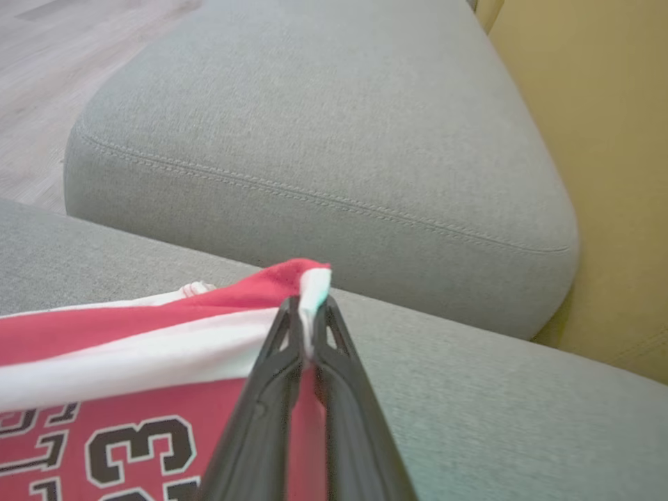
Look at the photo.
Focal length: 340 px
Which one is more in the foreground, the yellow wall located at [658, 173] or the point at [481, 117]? yellow wall located at [658, 173]
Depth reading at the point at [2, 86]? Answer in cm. 88
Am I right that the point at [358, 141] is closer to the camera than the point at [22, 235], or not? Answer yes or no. no
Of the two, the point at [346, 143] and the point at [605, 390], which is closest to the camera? point at [605, 390]
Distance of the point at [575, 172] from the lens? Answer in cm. 47
